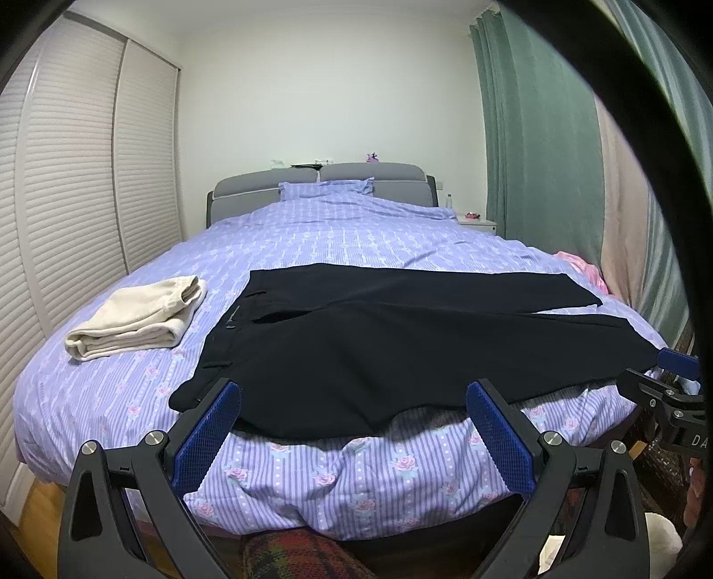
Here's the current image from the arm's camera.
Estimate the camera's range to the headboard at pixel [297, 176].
202.9cm.
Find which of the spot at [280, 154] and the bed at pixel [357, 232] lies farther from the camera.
The spot at [280, 154].
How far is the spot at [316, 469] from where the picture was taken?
26.9cm.
